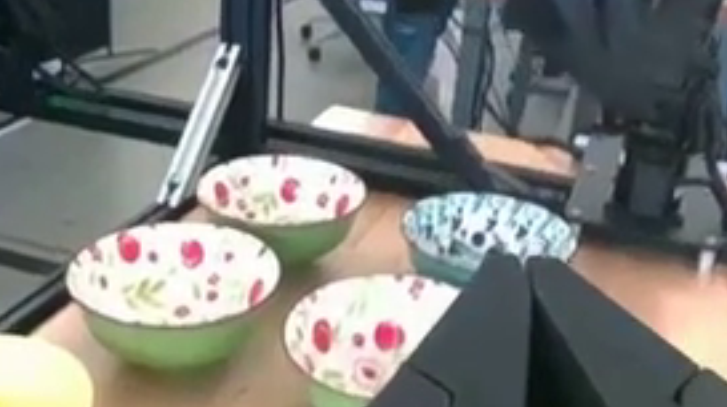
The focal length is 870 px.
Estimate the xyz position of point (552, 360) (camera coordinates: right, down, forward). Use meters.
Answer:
(0.018, 0.015, 0.083)

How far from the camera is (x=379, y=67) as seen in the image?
756 millimetres

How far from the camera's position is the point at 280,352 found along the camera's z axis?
549 millimetres

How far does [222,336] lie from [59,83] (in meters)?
0.528

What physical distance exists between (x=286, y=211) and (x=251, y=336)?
151 mm

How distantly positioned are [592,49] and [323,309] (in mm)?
215

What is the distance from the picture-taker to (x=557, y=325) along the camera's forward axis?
8.5cm

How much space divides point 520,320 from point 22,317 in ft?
1.727

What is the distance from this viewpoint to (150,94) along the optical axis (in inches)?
35.60

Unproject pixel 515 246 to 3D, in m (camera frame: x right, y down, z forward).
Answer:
(0.113, 0.031, 0.646)

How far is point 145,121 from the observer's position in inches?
35.17

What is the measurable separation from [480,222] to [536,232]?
0.043 metres

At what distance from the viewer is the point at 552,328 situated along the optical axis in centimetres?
8.5

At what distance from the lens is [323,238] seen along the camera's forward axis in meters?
0.625

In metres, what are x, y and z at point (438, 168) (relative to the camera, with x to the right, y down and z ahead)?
(0.070, -0.032, 0.808)

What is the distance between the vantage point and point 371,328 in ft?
1.734

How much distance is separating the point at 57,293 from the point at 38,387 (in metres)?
0.153

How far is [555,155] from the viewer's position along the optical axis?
35.46 inches
